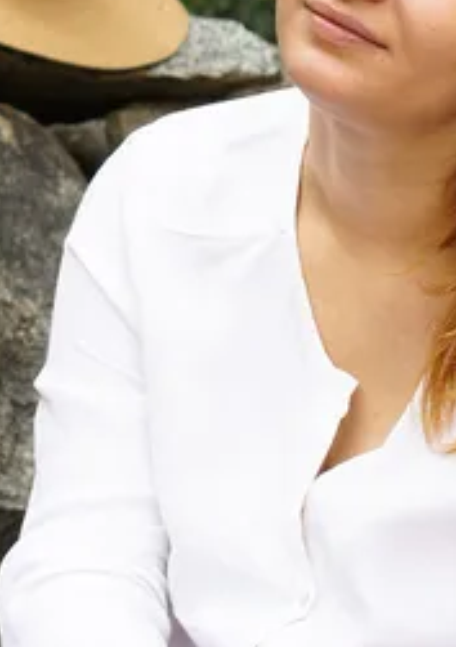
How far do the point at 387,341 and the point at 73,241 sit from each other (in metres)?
0.41

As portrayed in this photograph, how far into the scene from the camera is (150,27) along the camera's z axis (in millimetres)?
3958

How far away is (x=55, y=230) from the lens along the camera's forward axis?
383 centimetres

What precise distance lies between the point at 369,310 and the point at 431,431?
199 mm

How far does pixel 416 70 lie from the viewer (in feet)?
7.48

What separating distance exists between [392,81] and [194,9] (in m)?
3.07

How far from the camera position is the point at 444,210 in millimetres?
2461

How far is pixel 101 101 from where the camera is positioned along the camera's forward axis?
4.08m

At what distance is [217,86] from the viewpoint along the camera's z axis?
4.06 metres

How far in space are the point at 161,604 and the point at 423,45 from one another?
686mm

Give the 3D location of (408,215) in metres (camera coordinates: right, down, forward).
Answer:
(0.19, -0.12, 2.46)

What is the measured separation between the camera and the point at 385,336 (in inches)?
97.4

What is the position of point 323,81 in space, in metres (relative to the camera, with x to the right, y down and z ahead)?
(0.09, -0.24, 2.27)

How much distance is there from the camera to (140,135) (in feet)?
8.81

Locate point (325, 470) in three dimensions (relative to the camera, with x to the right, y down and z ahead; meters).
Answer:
(0.11, 0.16, 2.44)

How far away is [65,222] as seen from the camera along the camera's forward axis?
12.7 feet
